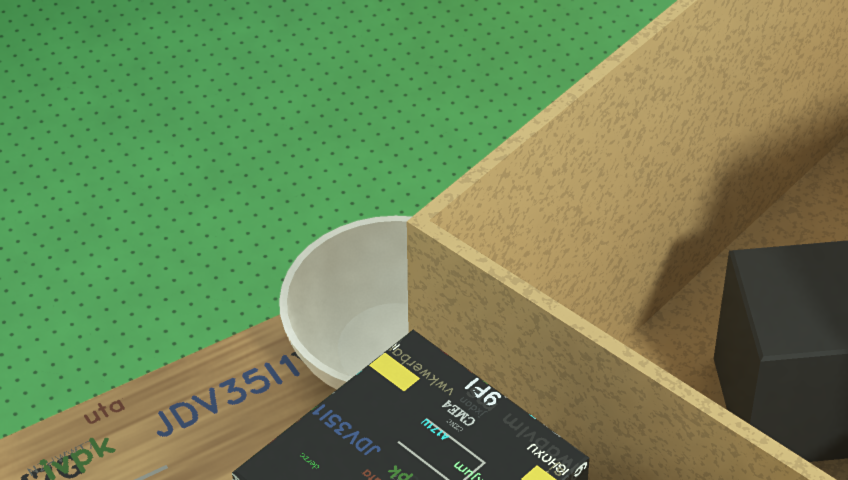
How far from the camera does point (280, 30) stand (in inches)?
83.28

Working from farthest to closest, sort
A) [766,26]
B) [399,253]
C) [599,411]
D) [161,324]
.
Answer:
1. [161,324]
2. [399,253]
3. [766,26]
4. [599,411]

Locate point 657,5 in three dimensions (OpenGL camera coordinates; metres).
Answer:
(0.230, 0.231, -2.138)

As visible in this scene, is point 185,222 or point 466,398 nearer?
point 466,398

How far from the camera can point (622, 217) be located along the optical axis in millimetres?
824

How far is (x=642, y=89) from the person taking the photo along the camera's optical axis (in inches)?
30.76

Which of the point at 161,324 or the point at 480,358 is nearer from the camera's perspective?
the point at 480,358

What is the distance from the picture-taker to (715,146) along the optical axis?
2.822 ft

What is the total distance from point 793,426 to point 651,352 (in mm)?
79

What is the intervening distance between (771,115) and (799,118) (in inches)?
1.20

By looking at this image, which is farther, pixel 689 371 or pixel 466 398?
pixel 689 371

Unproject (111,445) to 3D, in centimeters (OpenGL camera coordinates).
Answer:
(-12.3, -8.1, -85.7)

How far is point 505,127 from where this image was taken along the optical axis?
6.630ft

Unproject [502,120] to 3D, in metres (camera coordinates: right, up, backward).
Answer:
(0.073, 0.112, -2.027)

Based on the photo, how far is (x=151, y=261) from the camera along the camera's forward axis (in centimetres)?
190.7

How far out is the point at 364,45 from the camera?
6.889 ft

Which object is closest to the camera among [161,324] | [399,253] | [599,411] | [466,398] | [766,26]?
[466,398]

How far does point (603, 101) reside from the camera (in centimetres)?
76.2

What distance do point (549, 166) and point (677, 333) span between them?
0.163 meters

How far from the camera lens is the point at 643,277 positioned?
2.854ft

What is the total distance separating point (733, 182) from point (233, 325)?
1.010 meters

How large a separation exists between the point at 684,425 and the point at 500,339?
7.5 cm

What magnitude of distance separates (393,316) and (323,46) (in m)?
1.225
